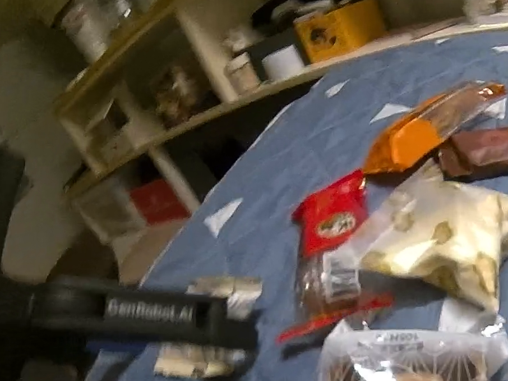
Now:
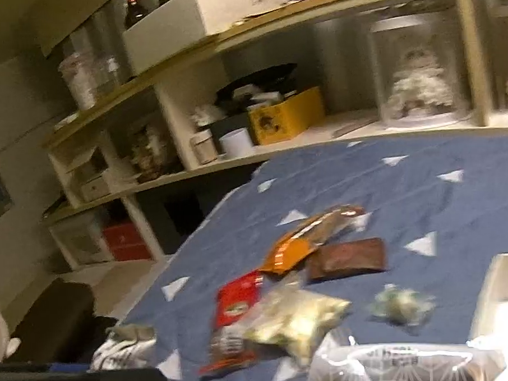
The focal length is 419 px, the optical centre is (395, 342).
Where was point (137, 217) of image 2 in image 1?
[168, 172]
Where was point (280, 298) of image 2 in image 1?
[411, 202]
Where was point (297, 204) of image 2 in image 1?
[391, 98]
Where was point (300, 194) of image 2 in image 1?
[392, 89]
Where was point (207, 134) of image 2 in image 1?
[245, 58]
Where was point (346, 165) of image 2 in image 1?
[444, 57]
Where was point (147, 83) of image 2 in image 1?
[165, 11]
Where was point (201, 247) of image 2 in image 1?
[257, 164]
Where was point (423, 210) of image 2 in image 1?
out of view
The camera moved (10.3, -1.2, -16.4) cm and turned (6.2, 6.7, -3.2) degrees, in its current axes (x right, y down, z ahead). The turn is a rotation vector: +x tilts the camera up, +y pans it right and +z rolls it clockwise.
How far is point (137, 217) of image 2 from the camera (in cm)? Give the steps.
In image 1: (168, 172)
Lens distortion: too large to triangulate
Depth ≈ 106.5 cm
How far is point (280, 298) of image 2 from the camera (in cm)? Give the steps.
In image 1: (411, 202)
Lens distortion: too large to triangulate
Depth ≈ 41.0 cm
